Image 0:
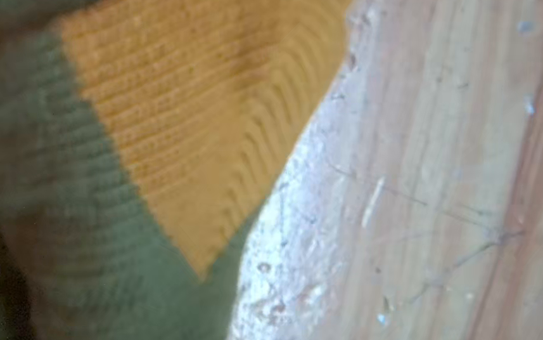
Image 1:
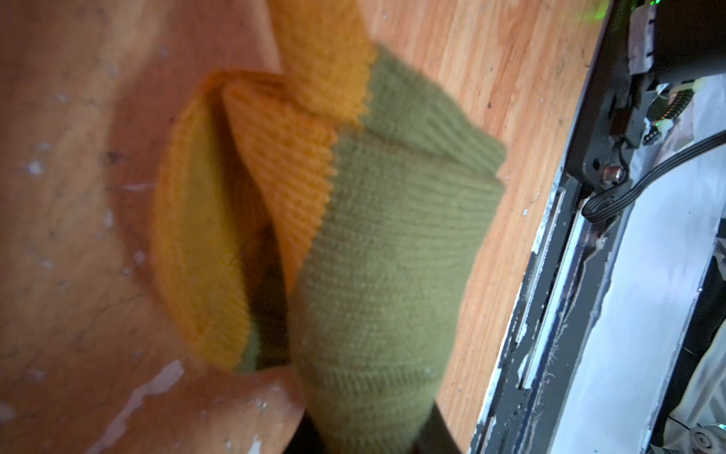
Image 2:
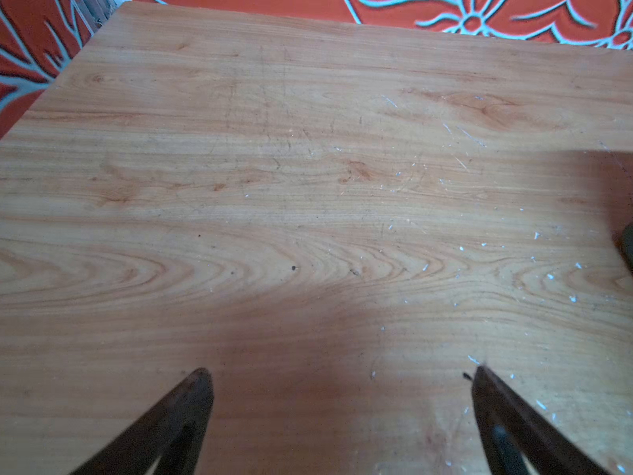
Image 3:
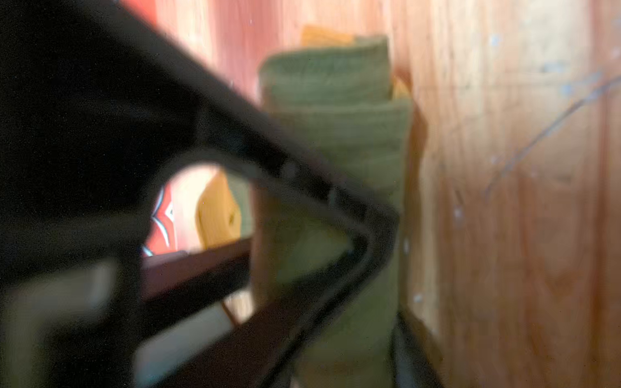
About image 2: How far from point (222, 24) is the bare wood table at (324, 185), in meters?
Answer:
Taking depth into account, the bare wood table at (324, 185) and point (222, 24) are 0.269 m apart.
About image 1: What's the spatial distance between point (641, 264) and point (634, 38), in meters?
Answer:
A string stretched from point (641, 264) to point (634, 38) would measure 0.212 m.
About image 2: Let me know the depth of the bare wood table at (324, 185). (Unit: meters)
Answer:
The bare wood table at (324, 185) appears at a camera distance of 0.214 m.
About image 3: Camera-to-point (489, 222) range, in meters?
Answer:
Relative to the camera, point (489, 222) sits at a depth of 0.065 m.
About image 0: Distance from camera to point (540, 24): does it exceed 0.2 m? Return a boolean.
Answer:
false
